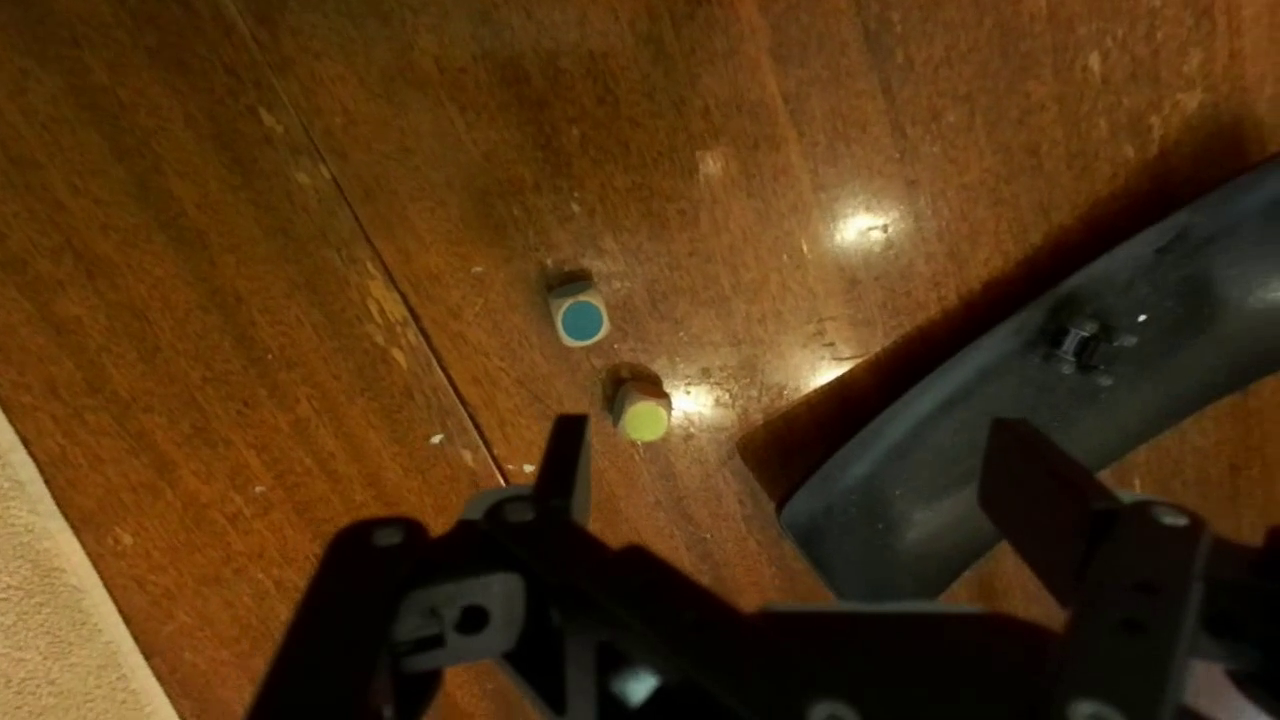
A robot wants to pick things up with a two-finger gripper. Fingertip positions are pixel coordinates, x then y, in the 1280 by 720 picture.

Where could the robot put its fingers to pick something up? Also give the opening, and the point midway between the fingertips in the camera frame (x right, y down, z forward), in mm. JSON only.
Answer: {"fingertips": [[527, 324], [628, 294]], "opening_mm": 41, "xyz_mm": [-26, -21, 287]}

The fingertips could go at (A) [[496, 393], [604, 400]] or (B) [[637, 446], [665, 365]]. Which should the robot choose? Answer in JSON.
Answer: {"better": "B", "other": "misses"}

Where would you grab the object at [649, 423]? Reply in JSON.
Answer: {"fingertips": [[587, 402], [690, 405]]}

